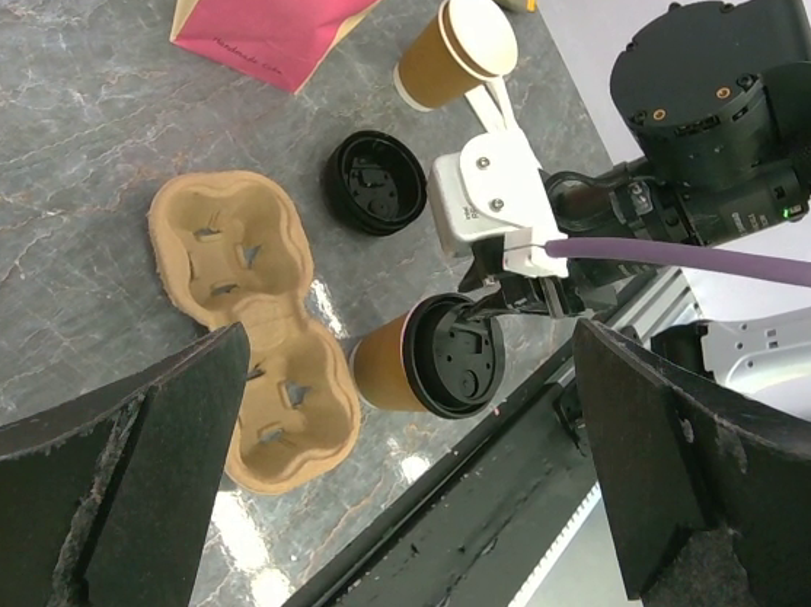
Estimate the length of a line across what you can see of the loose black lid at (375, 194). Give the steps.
Real size ≈ 9.4 cm
Opposite edges: (375, 131), (375, 235)
Size in the image = 235 - 131 = 104 px
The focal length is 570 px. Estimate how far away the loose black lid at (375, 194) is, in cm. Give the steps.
Depth = focal length · real size / size in the image = 570 · 9.4 / 104 = 51.5 cm
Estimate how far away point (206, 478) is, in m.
0.119
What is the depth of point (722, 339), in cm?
54.0
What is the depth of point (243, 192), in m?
0.405
